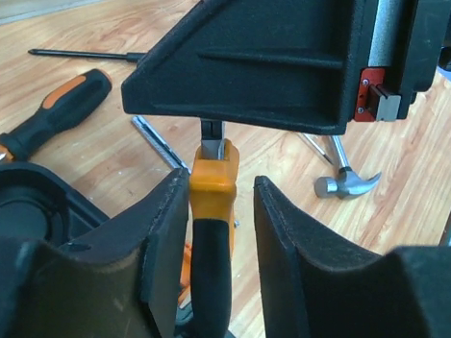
Trimming a strip off just one side edge, which side, right or left, would you crop to cut out the screwdriver near (69, 104) but keep the hammer near (347, 185)?

Left

For a vector drawn from the hammer near (347, 185) to the screwdriver near (69, 104) in image coordinates, does its horizontal component point left or right?

Left

